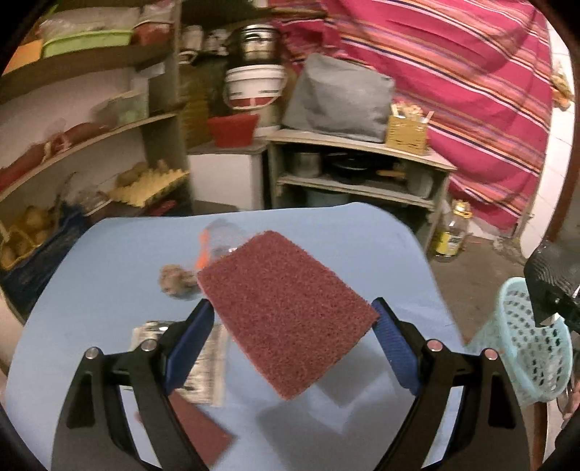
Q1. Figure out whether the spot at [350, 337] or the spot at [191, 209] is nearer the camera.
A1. spot at [350, 337]

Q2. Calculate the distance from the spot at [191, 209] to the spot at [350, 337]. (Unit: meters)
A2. 0.976

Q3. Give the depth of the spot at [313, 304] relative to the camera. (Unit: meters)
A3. 0.102

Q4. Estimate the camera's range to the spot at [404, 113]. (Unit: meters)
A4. 0.688

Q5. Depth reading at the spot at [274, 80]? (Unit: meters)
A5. 0.854

